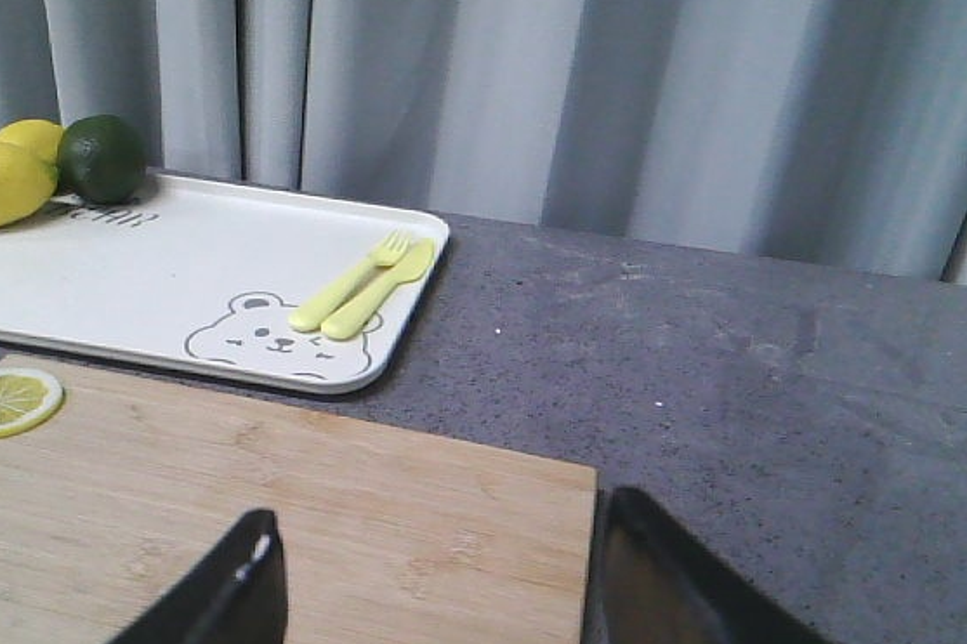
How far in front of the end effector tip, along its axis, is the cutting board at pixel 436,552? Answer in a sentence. The gripper's remaining advance to be level with the cutting board at pixel 436,552 is 8.2in.
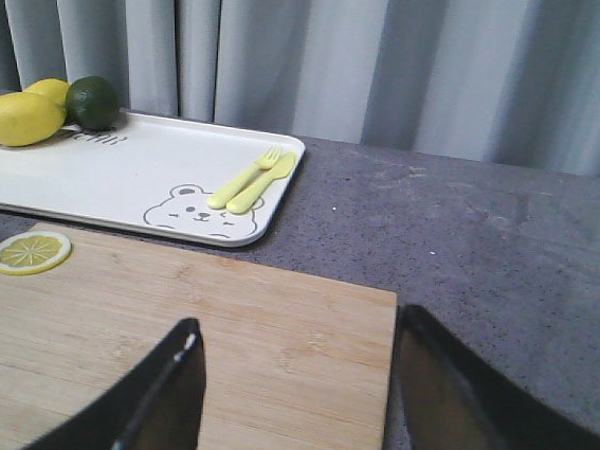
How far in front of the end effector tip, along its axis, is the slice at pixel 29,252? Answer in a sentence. The gripper's remaining advance to be level with the slice at pixel 29,252 is 11.4in.
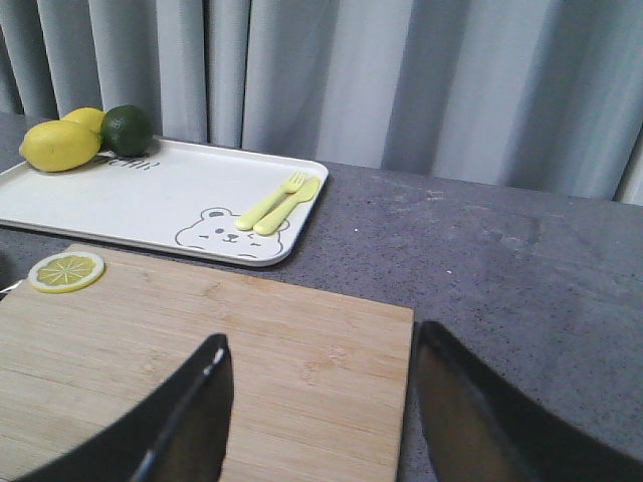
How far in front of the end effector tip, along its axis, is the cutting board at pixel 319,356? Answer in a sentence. The gripper's remaining advance to be level with the cutting board at pixel 319,356 is 8.2in.
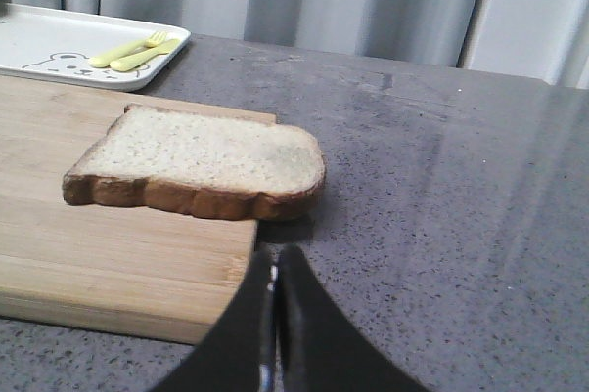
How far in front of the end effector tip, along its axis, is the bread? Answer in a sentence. The gripper's remaining advance to be level with the bread is 6.2in.
